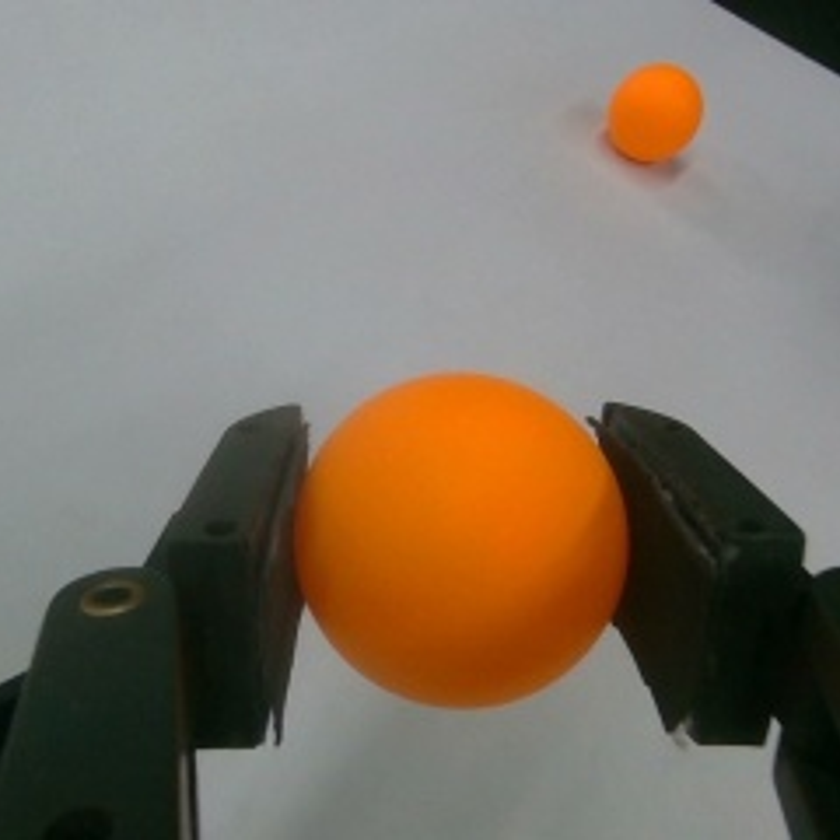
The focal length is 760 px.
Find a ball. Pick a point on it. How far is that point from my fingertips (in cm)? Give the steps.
Where the fingertips would meet: pixel (443, 470), depth ≈ 11.4 cm
Ball: pixel (652, 110), depth ≈ 31.9 cm
Forward = object depth - fingertip depth = 31.9 - 11.4 = 20.5 cm
Right of the fingertips ≈ 10.6 cm
Down from the fingertips ≈ -13.8 cm
Total distance = √(forward² + right² + down²) = √(20.5² + 10.6² + (-13.8)²) = 26.9 cm
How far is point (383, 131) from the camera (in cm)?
31.1
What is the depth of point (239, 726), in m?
0.074
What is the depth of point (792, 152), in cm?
38.1
